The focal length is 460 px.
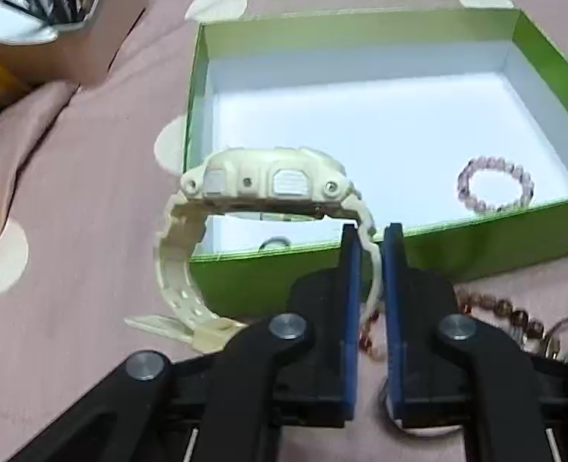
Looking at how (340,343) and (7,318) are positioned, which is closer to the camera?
(340,343)

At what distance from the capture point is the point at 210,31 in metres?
0.33

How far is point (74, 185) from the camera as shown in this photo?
1.094 feet

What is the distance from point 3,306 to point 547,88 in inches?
17.47

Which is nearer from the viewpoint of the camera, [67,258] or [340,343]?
[340,343]

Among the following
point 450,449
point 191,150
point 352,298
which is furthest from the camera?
point 191,150

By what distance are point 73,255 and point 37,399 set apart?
0.10 m

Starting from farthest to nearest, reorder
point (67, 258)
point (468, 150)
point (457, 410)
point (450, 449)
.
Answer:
point (468, 150) → point (67, 258) → point (450, 449) → point (457, 410)

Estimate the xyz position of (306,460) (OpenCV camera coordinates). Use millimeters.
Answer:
(6, 123, 223)

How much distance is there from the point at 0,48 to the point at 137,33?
16.4cm

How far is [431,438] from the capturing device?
0.732ft

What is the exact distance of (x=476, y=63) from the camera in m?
0.37

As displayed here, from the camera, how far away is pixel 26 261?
295 millimetres

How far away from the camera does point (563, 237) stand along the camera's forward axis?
0.25 m

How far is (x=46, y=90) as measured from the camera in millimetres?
366

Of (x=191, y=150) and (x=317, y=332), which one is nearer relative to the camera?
(x=317, y=332)

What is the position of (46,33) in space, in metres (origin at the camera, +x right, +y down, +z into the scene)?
(-0.216, -0.154, 0.338)

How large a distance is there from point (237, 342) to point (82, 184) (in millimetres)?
292

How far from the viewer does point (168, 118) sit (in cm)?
37.1

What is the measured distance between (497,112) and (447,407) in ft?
1.14

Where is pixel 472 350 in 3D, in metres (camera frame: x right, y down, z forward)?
(0.032, 0.022, 0.075)

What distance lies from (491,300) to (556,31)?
0.37 m

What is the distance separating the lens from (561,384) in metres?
0.07
